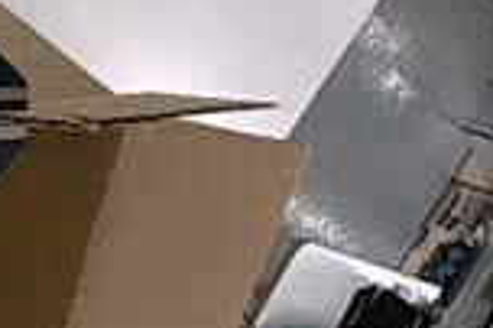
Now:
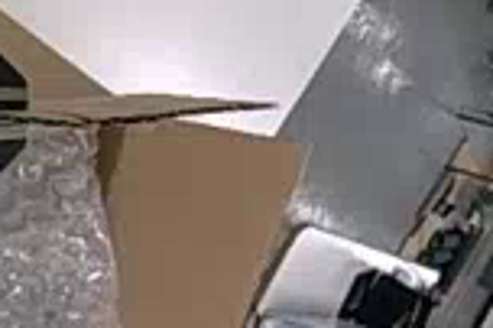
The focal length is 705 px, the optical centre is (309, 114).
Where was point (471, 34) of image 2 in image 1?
[480, 47]
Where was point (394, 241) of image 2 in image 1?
[396, 254]
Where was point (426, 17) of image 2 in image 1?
[434, 31]
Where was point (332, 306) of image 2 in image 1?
[331, 322]
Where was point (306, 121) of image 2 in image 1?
[313, 129]
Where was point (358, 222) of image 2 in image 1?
[361, 233]
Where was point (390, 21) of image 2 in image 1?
[398, 33]
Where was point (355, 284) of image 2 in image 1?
[354, 299]
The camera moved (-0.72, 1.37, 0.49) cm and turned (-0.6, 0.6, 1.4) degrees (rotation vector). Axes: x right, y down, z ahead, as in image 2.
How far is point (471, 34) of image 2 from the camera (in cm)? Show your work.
Same point in image 1: (480, 47)
Lens distortion: small
Without the rotation = (480, 47) rotated by (0.6, -0.6, -1.4) degrees = (471, 36)
Shift in y = 36 - 34 = 2 px, too small to triangulate
Depth ~ 376.6 cm
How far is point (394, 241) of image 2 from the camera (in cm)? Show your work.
Same point in image 1: (396, 254)
Lens distortion: small
Without the rotation = (396, 254) rotated by (0.6, -0.6, -1.4) degrees = (392, 244)
Shift in y = 244 - 241 = 3 px, too small to triangulate
Depth ~ 433.2 cm
